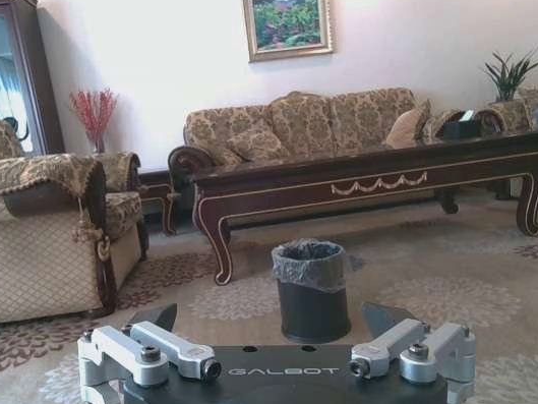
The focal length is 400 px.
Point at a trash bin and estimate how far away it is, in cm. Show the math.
Position in the image: (307, 265)
Opposite edges: (278, 293), (344, 288)
Size in pixels = √((344 - 278)² + (293 - 288)²) = 66 px
Actual size ≈ 20.0 cm
Distance = focal length · actual size / size in pixels = 400 · 20.0 / 66 = 121.2 cm
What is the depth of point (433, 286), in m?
1.51
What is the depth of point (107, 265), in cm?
164.4
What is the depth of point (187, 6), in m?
3.54
